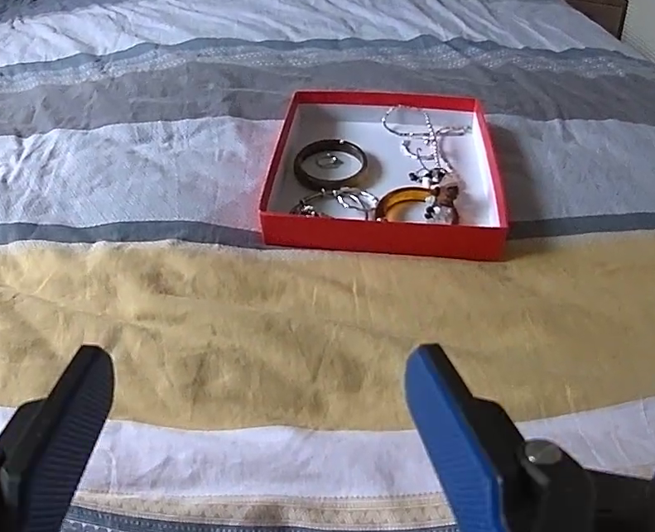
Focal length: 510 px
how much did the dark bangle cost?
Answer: Can't tell its price from a photo.
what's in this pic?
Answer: An open red box with a white interior holding bangles and other jewelry, sitting on a striped cloth in front of two gripper fingers.
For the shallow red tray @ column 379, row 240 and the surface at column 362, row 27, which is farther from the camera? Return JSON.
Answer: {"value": "surface at column 362, row 27"}
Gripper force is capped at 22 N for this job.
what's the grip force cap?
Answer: 22 N
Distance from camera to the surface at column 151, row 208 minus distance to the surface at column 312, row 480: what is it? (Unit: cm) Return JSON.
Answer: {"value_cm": 16.6}
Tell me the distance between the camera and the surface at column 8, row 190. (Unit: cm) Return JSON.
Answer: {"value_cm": 46.0}
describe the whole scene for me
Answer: A shallow red box with a white inside sits on a wrinkled cloth striped in grey, white and yellow. It holds a dark bangle, an amber-brown one, some silver-coloured jewelry and a tangled beaded strand. Two gripper fingers, one with a blue face, show at the bottom of the frame.
